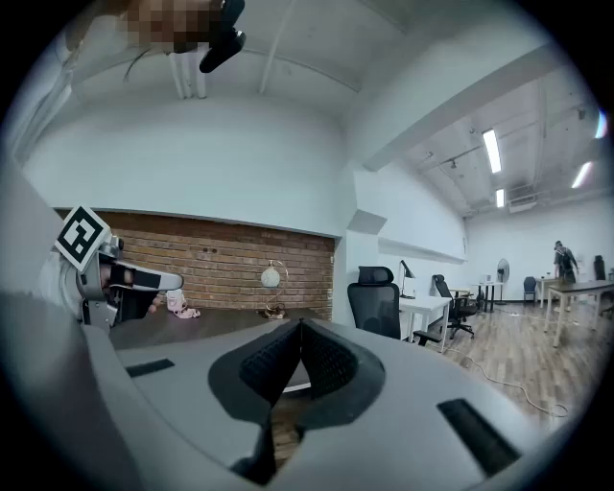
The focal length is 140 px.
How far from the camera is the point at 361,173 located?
1.231 m

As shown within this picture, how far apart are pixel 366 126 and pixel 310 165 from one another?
740 mm

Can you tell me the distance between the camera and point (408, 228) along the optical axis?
1757mm

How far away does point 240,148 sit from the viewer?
3.381ft

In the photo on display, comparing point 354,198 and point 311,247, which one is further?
point 311,247

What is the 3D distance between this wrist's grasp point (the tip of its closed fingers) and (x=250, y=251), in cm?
109.2

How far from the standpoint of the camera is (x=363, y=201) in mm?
1170

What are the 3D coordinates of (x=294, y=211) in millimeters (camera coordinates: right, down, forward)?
(-75, -290, 1150)

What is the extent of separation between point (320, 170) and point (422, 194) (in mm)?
2265

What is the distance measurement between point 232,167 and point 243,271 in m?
0.834

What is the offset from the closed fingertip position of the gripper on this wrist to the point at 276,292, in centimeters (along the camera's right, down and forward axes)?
(-21.1, 31.8, 104.6)

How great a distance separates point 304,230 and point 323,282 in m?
0.523

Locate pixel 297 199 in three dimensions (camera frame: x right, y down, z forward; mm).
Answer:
(-45, -396, 1176)

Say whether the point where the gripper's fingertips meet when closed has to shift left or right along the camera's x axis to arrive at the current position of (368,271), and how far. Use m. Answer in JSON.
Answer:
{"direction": "right", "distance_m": 0.557}

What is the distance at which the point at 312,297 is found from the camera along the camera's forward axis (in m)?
1.263

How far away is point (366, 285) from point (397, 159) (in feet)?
7.606

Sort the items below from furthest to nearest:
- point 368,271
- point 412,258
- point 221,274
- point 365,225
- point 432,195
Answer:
1. point 432,195
2. point 412,258
3. point 365,225
4. point 368,271
5. point 221,274

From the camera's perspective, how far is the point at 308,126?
1354mm

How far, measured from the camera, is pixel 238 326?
717mm

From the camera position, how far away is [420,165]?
209.6 centimetres

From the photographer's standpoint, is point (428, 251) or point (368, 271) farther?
point (428, 251)

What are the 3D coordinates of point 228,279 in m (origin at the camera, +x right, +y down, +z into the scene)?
(-0.571, 0.249, 1.025)

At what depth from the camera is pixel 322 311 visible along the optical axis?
1282 millimetres

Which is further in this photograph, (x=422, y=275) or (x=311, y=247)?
(x=422, y=275)

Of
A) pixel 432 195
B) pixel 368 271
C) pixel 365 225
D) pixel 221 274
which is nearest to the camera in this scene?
pixel 221 274

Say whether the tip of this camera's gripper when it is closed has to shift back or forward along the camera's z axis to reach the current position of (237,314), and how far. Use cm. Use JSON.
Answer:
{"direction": "forward", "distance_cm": 80.7}

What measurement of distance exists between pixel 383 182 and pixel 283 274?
5.681 feet
